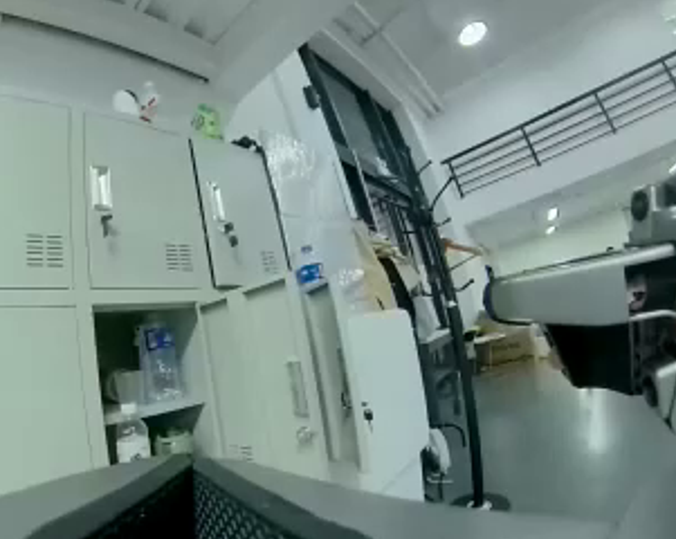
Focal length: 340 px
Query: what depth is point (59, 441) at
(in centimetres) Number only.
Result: 36.3
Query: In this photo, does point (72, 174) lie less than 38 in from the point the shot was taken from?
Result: Yes
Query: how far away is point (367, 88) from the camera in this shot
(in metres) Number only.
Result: 5.264
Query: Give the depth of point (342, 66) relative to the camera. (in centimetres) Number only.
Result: 466.9
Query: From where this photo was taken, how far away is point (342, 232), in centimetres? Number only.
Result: 130.6
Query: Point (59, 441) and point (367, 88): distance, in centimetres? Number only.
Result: 587.0
